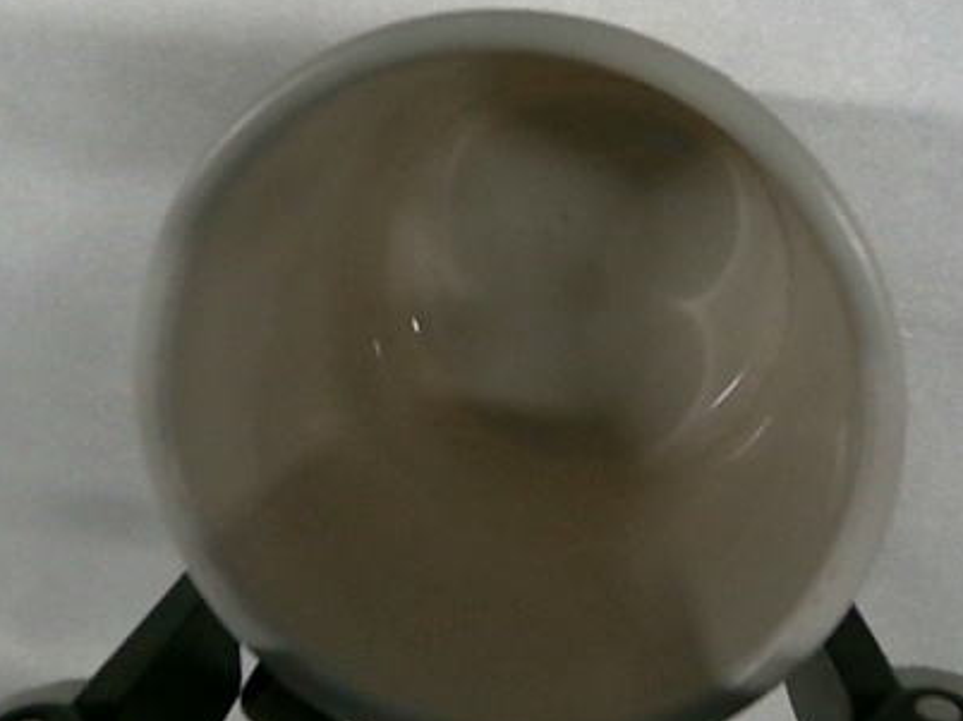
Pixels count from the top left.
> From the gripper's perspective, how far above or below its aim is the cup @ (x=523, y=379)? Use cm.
3.0 centimeters up
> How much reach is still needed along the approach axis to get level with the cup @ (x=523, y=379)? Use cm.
2.1 centimeters
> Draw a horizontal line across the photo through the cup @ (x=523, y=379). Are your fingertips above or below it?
below
